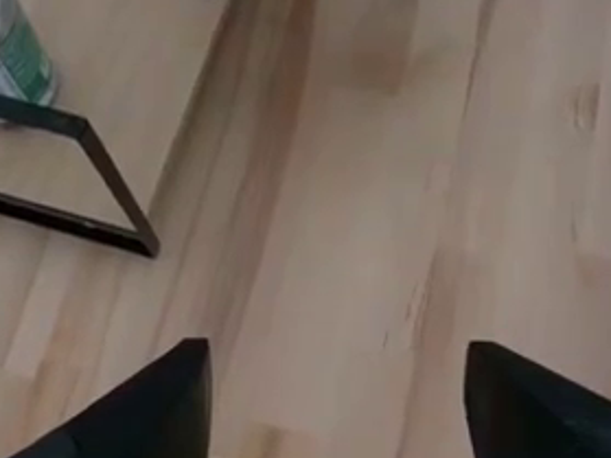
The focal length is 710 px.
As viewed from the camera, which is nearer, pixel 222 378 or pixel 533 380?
pixel 533 380

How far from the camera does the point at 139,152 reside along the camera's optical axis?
44.5 centimetres

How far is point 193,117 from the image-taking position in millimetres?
504

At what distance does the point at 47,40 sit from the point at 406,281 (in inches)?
11.28

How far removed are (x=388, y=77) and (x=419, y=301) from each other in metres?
0.166

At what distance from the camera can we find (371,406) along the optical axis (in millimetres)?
440

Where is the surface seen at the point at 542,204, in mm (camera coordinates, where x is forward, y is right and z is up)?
(488, 161, 16)

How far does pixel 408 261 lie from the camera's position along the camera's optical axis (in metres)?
0.472

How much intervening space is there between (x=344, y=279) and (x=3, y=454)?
241 mm

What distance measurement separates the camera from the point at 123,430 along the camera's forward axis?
73 mm

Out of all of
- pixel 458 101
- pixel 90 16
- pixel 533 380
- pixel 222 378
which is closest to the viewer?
pixel 533 380

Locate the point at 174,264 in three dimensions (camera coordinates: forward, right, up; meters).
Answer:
(0.468, -0.087, -0.023)

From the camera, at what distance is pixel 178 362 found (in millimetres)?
95

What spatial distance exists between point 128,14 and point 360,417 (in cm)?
30.6

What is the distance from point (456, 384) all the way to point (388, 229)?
0.363 feet

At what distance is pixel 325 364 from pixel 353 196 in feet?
0.383

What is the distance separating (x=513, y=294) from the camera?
0.467 meters

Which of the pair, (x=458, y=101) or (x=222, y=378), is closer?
(x=222, y=378)

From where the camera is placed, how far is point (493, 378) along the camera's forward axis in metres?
0.095

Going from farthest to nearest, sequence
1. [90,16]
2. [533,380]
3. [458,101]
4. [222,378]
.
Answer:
[458,101] > [90,16] > [222,378] > [533,380]

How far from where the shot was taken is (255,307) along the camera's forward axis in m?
0.459

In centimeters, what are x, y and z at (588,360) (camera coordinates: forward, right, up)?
(45.3, 18.0, -8.4)
